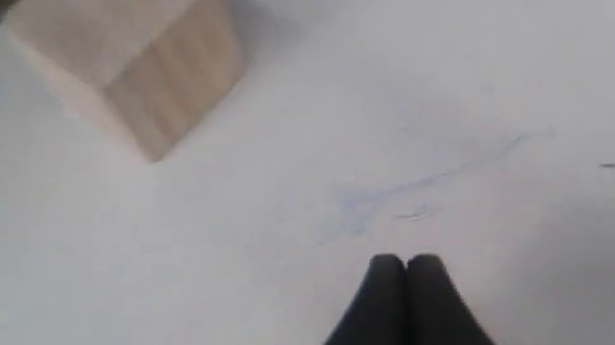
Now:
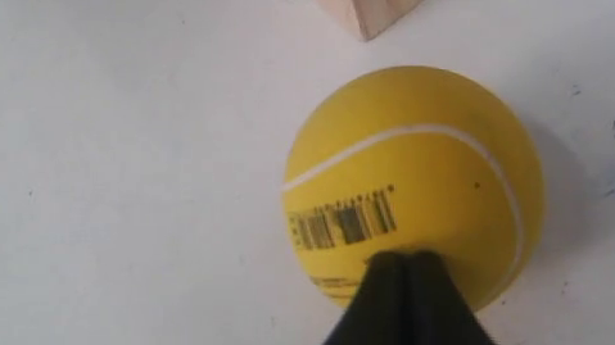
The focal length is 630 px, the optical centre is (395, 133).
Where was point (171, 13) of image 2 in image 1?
[0, 165]
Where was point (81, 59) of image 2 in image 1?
out of view
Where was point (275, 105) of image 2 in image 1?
[96, 222]
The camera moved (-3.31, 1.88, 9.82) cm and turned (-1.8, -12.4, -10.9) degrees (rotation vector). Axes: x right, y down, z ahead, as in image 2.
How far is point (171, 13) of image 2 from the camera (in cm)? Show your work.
Match in image 1: (0, 165)
Lens distortion: small
Corrected for the turn = (0, 165) rotated by (1.8, 12.4, 10.9) degrees = (171, 87)
Parallax in y = 87 − 13 = 74 px
Pixels from centre = 87 − 133 = -46 px
Depth = (focal length × move down − pixels from centre × move ahead) ÷ parallax = (630 × 1.88 − (-46) × 9.82) ÷ 74 = (1184.4 − (-451.72)) ÷ 74 = 1636.12 ÷ 74 = 22.1 cm
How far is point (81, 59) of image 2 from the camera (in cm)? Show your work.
Match in image 1: out of view, so can't triangulate
Depth ≈ 21.4 cm
